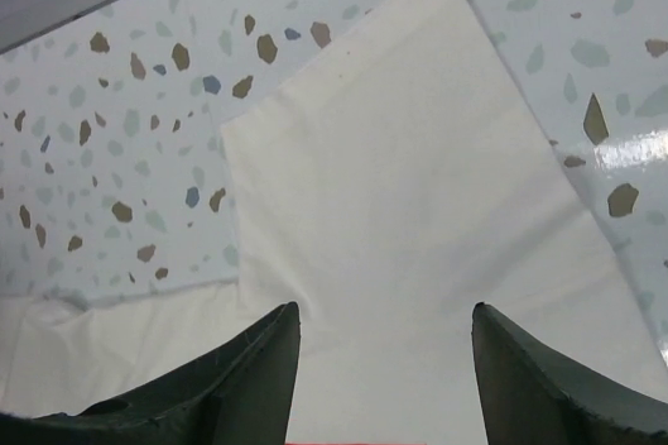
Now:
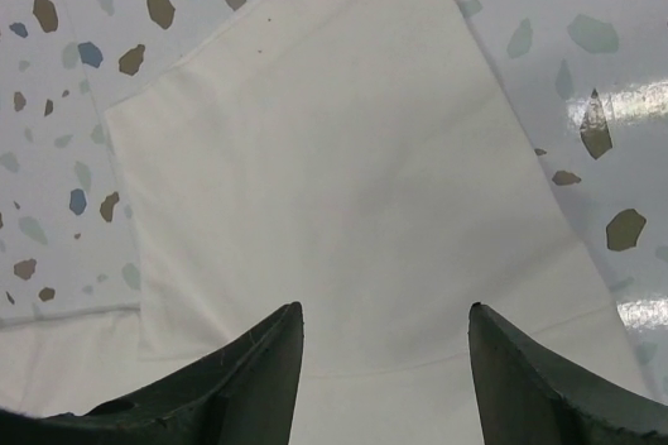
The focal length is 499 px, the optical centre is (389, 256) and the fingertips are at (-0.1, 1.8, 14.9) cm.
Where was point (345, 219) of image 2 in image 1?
[401, 201]
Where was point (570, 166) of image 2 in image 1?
[577, 152]
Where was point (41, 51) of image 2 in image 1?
[174, 84]
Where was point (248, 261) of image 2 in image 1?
[325, 236]
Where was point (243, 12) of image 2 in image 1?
[328, 48]
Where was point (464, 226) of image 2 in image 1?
[495, 203]
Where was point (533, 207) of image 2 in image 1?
[549, 186]
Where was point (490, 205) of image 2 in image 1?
[516, 185]
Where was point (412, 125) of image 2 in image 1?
[454, 127]
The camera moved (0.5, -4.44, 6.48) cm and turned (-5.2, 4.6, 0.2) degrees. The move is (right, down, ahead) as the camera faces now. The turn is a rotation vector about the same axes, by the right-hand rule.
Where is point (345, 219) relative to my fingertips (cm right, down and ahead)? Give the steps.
Match in image 1: (401, 201)
Lens distortion: small
Corrected for the turn = (401, 201) rotated by (5.2, -4.6, -0.2) degrees = (360, 154)
Shift in y = 154 - 219 = -65 px
Pixels from centre = 154 - 256 = -102 px
Depth = (focal length * move down - pixels from centre * move ahead) / shift = (499 * (-4.44) - (-102) * 6.48) / (-65) = (-2215.56 - (-660.96)) / (-65) = -1554.6 / (-65) = 23.9 cm
Right of the camera = (x - centre x) * depth / focal length = (345 - 389) * 23.9 / 499 = -2.1 cm
Down from the camera = (y - centre y) * depth / focal length = (219 - 256) * 23.9 / 499 = -1.8 cm
From the fingertips = (right, down, depth) - fingertips = (-2.1, -1.8, 23.9) - (-0.1, 1.8, 14.9) = (-2.0, -3.6, 9.0) cm
Between the fingers? no
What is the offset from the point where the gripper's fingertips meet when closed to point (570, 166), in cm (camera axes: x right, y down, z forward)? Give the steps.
Match in image 1: (577, 152)
Lens distortion: small
Corrected for the turn = (577, 152) rotated by (5.2, -4.6, -0.2) degrees = (536, 107)
Shift in y = 107 - 166 = -59 px
Pixels from centre = 107 - 256 = -149 px
Depth = (focal length * move down - pixels from centre * move ahead) / shift = (499 * (-4.44) - (-149) * 6.48) / (-59) = (-2215.56 - (-965.52)) / (-59) = -1250.04 / (-59) = 21.2 cm
Right of the camera = (x - centre x) * depth / focal length = (570 - 389) * 21.2 / 499 = 7.7 cm
Down from the camera = (y - centre y) * depth / focal length = (166 - 256) * 21.2 / 499 = -3.8 cm
From the fingertips = (right, down, depth) - fingertips = (7.7, -3.8, 21.2) - (-0.1, 1.8, 14.9) = (7.8, -5.6, 6.3) cm
Between the fingers? no
